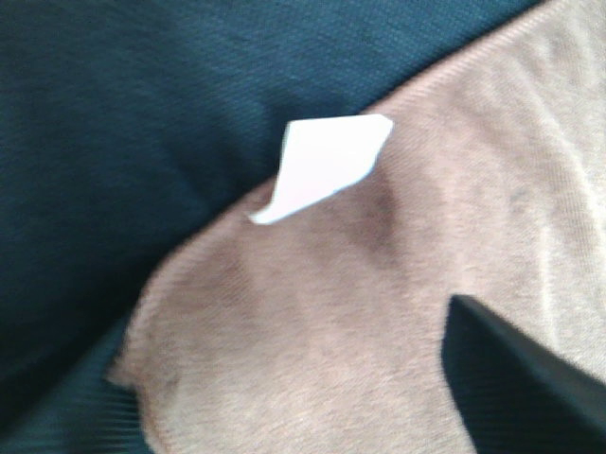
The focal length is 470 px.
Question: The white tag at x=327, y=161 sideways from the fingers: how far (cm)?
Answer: 0.7 centimetres to the right

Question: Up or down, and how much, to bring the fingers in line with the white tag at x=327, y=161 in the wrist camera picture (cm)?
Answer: 4.1 centimetres up

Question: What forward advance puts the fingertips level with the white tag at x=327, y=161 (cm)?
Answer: 1.5 centimetres

